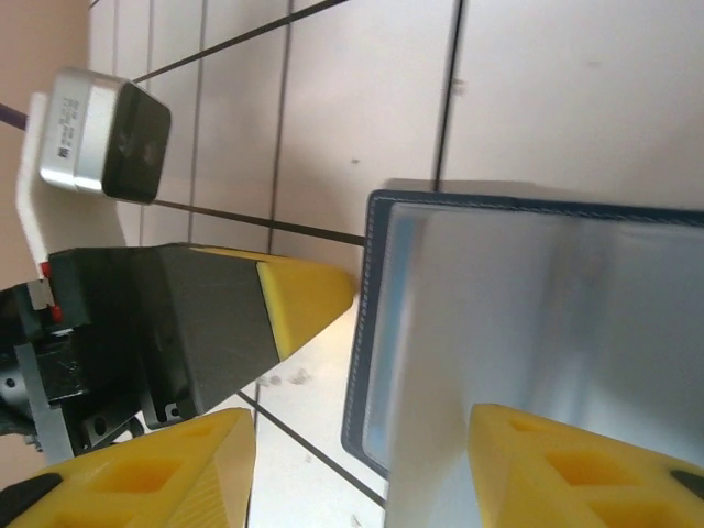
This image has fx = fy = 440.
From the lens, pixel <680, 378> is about 9 cm away.
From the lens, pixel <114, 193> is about 16 cm away.
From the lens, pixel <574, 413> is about 11 cm away.
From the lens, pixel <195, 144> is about 29 cm away.
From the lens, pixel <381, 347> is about 16 cm away.
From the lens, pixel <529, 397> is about 12 cm away.
